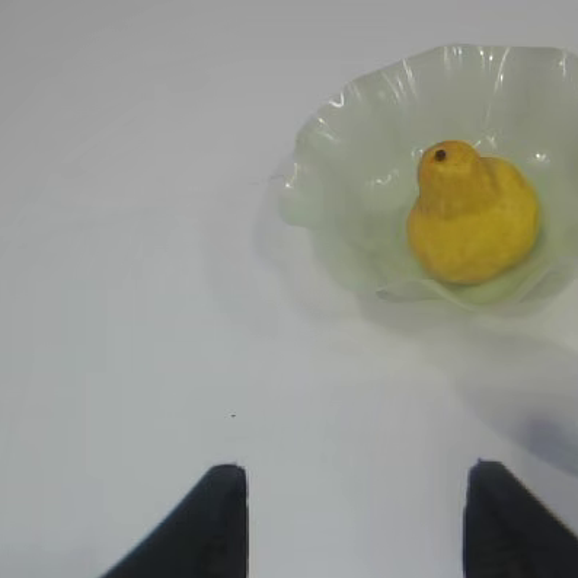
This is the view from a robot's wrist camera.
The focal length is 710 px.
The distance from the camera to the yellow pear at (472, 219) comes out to 382 mm.
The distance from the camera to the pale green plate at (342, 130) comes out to 465 mm.
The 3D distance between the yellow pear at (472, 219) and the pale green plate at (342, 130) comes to 128 mm.
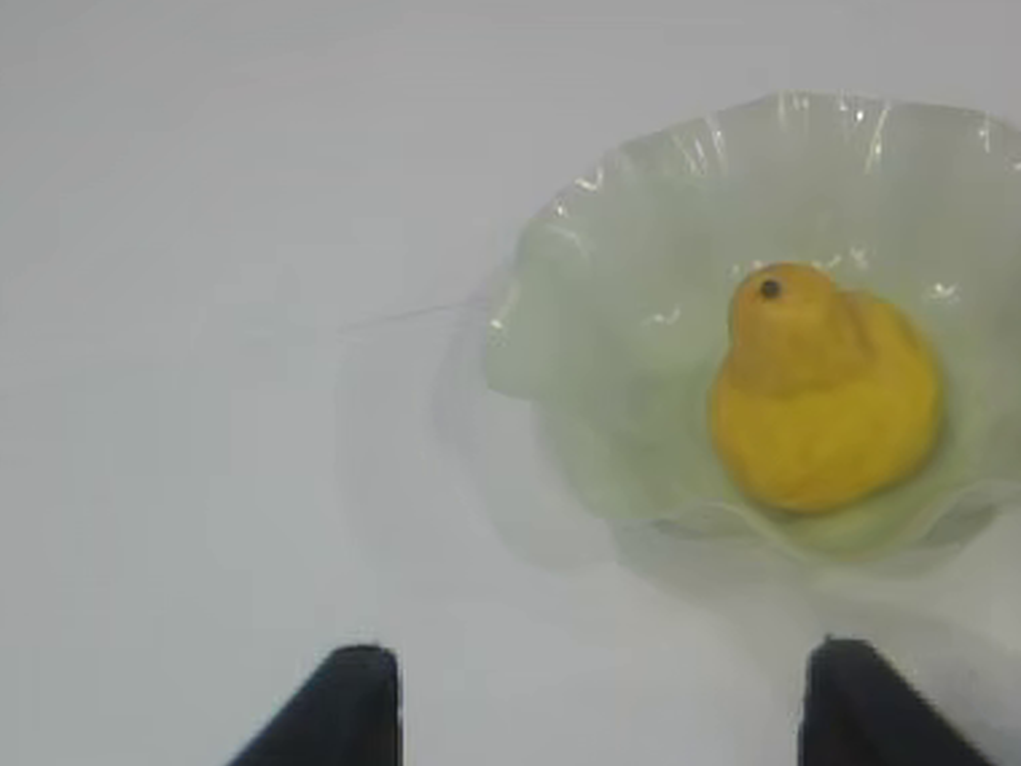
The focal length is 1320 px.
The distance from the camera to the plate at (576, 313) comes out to 477 mm.
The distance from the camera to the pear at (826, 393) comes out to 397 mm.
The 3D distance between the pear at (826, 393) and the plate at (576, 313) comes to 114 mm.
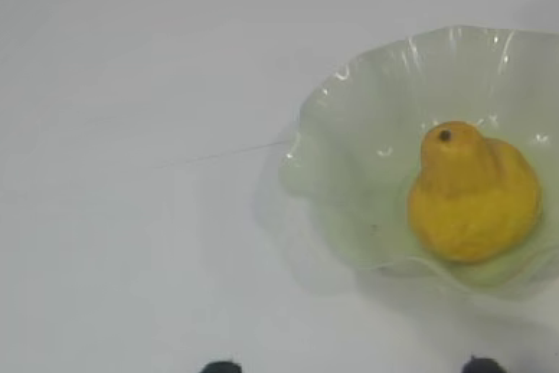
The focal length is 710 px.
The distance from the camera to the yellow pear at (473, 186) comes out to 372 mm.
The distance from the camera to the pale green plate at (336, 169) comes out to 450 mm.
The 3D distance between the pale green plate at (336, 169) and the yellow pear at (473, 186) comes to 107 mm.
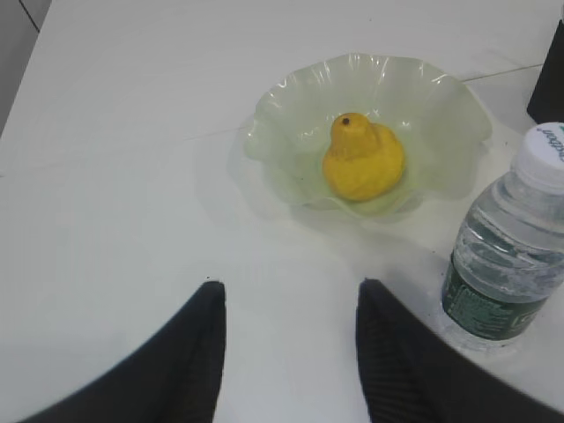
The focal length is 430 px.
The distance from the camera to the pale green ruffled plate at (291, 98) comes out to 458 mm.
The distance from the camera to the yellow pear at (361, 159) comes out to 370 mm.
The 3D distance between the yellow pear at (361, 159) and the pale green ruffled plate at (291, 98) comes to 128 mm.
